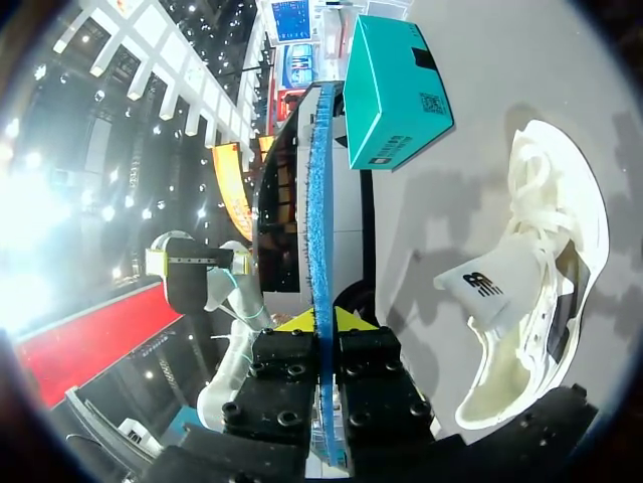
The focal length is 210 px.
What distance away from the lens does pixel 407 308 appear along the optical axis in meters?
0.56

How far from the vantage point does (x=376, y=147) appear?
0.44m

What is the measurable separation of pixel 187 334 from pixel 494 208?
712.4cm

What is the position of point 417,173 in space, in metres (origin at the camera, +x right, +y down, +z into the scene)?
(0.221, -0.141, 0.472)

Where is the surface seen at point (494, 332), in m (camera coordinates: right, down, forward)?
(0.085, 0.051, 0.073)

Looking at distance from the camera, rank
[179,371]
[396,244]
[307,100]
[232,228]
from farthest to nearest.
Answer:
[232,228], [179,371], [307,100], [396,244]

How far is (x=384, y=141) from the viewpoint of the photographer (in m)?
0.40

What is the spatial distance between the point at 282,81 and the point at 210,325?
8.72 metres

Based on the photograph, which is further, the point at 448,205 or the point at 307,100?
the point at 307,100

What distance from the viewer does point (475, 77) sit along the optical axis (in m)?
0.20

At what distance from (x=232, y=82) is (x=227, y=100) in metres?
0.91

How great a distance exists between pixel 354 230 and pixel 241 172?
203.43 inches

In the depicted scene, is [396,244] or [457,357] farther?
[396,244]

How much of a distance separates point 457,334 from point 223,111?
8.49 metres

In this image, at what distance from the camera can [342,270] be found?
2.59 meters

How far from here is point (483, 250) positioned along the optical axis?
25.4 cm

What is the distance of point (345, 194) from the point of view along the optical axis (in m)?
2.57

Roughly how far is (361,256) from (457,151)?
2338 millimetres

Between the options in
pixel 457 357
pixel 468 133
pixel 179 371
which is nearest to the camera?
pixel 468 133

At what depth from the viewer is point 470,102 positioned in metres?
0.23

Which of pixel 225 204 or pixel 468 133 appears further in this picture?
pixel 225 204

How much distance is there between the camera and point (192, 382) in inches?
175.65

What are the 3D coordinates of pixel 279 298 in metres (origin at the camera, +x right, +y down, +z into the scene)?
(-0.593, 0.854, 2.598)
